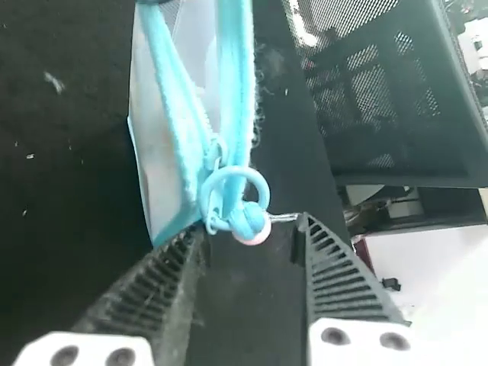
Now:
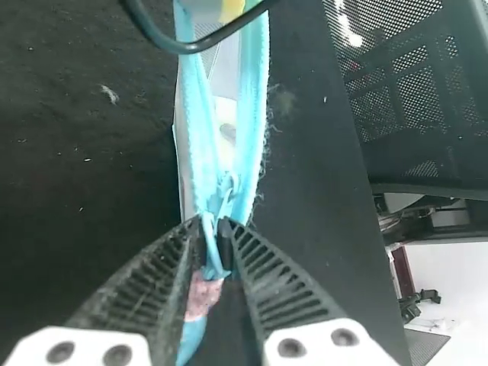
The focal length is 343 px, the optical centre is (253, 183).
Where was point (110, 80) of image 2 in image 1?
[54, 68]
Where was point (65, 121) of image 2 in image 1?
[3, 112]
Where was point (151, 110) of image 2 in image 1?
[102, 102]
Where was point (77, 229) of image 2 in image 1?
[20, 232]
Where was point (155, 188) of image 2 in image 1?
[110, 185]
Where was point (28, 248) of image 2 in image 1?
out of view
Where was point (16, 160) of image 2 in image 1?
out of view
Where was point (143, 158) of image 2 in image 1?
[95, 153]
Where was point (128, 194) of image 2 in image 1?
[78, 191]
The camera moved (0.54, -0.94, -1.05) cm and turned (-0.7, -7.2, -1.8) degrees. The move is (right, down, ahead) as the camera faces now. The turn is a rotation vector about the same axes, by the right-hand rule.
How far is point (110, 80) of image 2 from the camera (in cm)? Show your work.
Same point in image 1: (54, 68)
Lens distortion: small
Corrected for the turn = (54, 68) rotated by (0.7, 7.2, 1.8) degrees = (111, 65)
Parallax in y = 65 - 80 = -15 px
Pixels from centre = 65 - 183 = -118 px
Depth = (focal length * move down - pixels from centre * move ahead) / parallax = (343 * (-0.94) - (-118) * (-1.05)) / (-15) = (-322.42 - 123.9) / (-15) = -446.32 / (-15) = 29.8 cm
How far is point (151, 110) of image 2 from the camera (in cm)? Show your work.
Same point in image 1: (102, 102)
Lens distortion: small
Corrected for the turn = (102, 102) rotated by (0.7, 7.2, 1.8) degrees = (153, 97)
Parallax in y = 97 - 110 = -13 px
Pixels from centre = 97 - 183 = -86 px
Depth = (focal length * move down - pixels from centre * move ahead) / parallax = (343 * (-0.94) - (-86) * (-1.05)) / (-13) = (-322.42 - 90.3) / (-13) = -412.72 / (-13) = 31.7 cm
